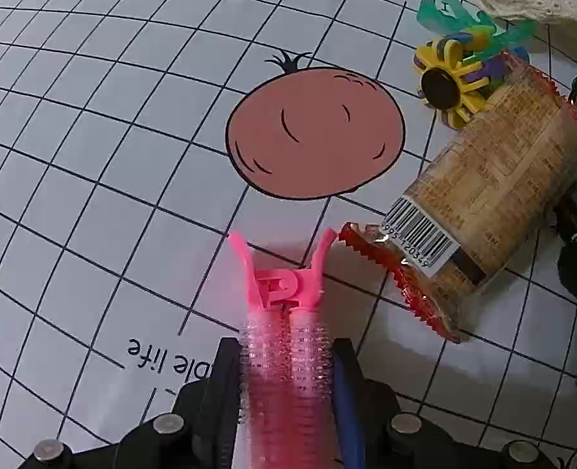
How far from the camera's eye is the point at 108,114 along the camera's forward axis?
0.156 m

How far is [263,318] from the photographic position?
11.1 centimetres

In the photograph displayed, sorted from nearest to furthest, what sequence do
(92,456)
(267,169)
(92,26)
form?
(92,456), (267,169), (92,26)

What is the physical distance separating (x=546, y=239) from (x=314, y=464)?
12.9 cm

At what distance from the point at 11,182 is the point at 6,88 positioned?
2.50 inches

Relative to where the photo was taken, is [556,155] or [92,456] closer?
[92,456]

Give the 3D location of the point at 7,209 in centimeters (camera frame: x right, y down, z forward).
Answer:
(-12.5, -1.2, 14.4)

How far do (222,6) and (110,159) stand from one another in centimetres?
9.7

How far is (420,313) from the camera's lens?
0.128m

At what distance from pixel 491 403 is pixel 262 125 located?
0.141 metres

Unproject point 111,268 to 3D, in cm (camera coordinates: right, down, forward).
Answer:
(-6.6, 1.2, 13.8)

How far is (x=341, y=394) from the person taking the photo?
3.56 inches

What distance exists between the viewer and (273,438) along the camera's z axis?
10.2 cm

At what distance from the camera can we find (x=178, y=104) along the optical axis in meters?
0.157

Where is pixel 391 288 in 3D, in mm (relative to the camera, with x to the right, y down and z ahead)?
(37, 19, 137)

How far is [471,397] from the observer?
126 mm

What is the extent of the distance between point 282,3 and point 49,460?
204 mm

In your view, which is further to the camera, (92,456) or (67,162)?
(67,162)

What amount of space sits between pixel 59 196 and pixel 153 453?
0.400ft

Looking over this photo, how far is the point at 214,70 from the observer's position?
16.3cm

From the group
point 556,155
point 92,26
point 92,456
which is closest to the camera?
point 92,456

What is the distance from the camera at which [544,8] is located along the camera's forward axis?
13.7 cm

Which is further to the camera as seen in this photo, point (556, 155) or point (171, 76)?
point (171, 76)
